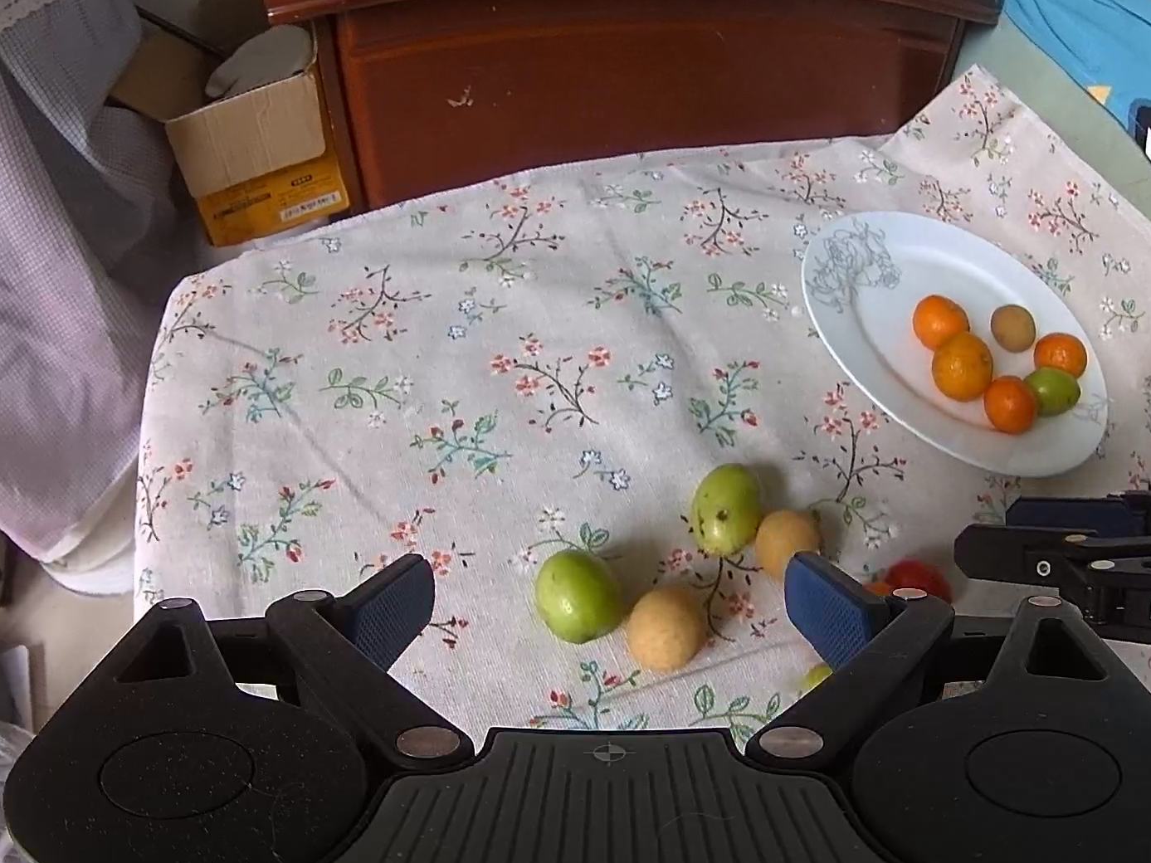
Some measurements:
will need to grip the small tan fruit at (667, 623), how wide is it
Looks like 2.7 cm.
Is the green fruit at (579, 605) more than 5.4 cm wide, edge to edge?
no
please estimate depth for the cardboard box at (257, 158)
39.2 cm from the camera.
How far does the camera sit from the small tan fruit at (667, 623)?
It's 19.5 cm away.
